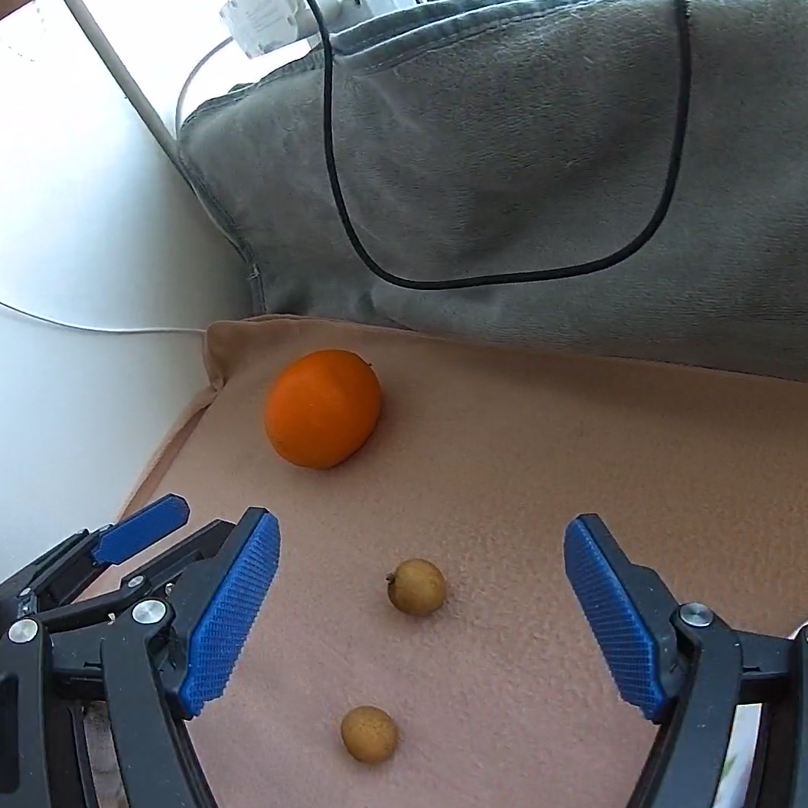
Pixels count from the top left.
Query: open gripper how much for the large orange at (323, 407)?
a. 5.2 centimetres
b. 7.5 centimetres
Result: b. 7.5 centimetres
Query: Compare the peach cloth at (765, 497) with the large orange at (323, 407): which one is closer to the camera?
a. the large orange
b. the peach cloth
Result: b. the peach cloth
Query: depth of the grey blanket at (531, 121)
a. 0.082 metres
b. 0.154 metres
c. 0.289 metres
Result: b. 0.154 metres
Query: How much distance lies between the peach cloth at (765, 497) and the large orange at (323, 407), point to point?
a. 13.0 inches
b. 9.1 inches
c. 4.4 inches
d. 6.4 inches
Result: b. 9.1 inches
